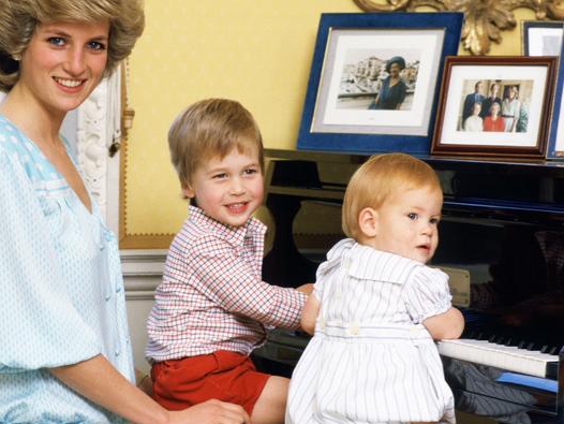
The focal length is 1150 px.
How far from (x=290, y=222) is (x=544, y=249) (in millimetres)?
839

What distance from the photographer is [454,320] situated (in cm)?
239

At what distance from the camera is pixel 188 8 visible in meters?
3.52

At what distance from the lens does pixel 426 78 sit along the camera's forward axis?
3265 mm

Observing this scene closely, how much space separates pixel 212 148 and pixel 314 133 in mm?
941

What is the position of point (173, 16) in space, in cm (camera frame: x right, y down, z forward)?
(-33, -59, 350)

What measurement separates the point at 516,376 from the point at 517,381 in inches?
0.5

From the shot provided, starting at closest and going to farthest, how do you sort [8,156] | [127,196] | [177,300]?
[8,156] → [177,300] → [127,196]

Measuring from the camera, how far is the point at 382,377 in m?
2.21

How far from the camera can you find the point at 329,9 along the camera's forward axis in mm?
3636

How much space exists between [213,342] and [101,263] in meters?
0.41

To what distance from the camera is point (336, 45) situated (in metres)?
3.45

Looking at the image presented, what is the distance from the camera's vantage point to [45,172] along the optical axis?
215 centimetres

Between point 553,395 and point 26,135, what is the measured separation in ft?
3.69

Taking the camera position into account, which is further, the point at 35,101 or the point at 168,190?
the point at 168,190

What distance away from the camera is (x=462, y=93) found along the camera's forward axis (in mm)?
3139

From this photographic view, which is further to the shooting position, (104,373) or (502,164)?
(502,164)

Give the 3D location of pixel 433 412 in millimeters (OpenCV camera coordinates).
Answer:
(291, 385, 2207)

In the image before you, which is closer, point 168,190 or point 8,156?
point 8,156

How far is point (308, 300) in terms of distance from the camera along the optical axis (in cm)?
247

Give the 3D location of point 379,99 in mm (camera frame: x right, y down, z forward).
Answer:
(280, -325, 3334)

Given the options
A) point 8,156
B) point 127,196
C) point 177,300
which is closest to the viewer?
point 8,156

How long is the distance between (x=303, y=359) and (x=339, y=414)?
172mm
